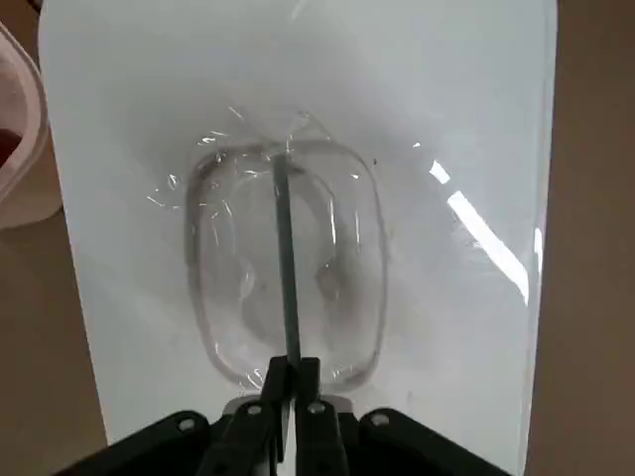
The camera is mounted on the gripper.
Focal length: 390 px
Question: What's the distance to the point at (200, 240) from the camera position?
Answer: About 6.6 inches.

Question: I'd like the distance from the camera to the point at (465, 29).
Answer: About 6.2 inches from the camera.

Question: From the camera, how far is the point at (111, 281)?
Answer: Looks like 6.6 inches.

